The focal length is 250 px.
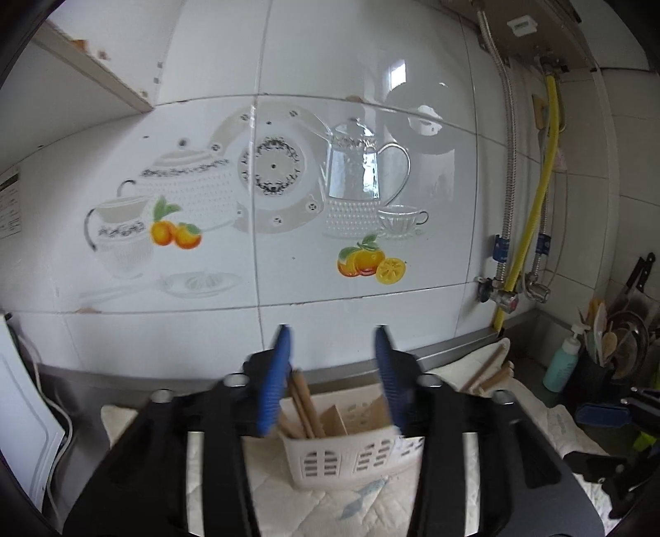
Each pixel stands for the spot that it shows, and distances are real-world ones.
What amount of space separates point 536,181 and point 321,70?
48.5 cm

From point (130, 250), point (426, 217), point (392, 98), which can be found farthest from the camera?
point (426, 217)

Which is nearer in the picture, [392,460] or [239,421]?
[239,421]

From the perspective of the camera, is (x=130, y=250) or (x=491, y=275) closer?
(x=130, y=250)

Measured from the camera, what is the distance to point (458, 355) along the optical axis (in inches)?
15.96

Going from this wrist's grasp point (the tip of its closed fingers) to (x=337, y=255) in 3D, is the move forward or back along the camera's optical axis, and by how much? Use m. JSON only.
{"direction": "forward", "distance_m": 0.181}

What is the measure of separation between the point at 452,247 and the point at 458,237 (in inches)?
0.74

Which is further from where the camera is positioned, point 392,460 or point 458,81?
point 458,81

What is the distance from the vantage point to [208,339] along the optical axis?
291 millimetres

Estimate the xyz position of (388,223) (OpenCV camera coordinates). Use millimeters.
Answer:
(72, -56, 319)

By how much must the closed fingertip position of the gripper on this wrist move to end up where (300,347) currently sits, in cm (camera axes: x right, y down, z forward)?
(-4.3, 7.4, 20.3)

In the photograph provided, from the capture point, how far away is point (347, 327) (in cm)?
34.6

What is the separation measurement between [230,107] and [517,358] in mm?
763

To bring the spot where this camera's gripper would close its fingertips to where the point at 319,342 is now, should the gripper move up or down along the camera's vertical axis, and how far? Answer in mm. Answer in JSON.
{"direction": "down", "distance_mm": 68}

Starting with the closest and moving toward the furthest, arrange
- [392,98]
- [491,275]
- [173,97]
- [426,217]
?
[173,97] < [392,98] < [426,217] < [491,275]

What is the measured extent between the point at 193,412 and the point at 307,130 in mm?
280

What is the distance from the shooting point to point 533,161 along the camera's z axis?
0.379 meters

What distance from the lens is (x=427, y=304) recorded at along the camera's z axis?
1.243ft

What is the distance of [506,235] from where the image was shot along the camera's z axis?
34.6cm

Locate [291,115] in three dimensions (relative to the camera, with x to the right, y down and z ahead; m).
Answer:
(-0.047, -0.171, 0.247)

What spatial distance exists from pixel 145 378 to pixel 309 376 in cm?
25.2

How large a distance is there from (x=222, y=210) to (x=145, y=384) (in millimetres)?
278

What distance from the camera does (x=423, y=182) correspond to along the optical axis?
317mm

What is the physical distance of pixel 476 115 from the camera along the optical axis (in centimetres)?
31.2

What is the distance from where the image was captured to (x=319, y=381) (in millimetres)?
332

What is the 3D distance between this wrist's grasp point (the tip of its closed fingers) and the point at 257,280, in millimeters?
184

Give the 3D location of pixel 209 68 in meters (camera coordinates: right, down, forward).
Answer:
(-0.142, -0.229, 0.199)
